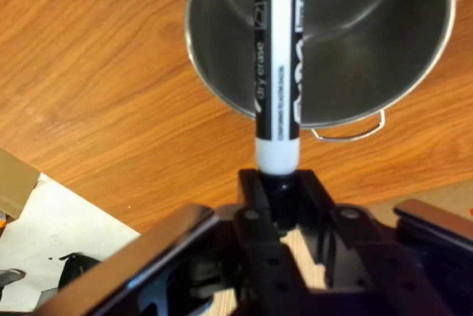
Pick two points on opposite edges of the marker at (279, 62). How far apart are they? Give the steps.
True size ≈ 1.7 cm
Edges: (254, 62), (302, 62)
Size in pixels = 302 - 254 = 48 px
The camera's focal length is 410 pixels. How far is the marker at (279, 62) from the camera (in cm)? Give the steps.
Depth = focal length * true size / size in pixels = 410 * 1.7 / 48 = 14.5 cm
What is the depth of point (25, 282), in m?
3.089
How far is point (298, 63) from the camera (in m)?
0.146
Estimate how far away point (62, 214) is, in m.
2.135
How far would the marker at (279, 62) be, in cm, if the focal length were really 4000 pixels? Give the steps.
Depth = focal length * true size / size in pixels = 4000 * 1.7 / 48 = 141.7 cm
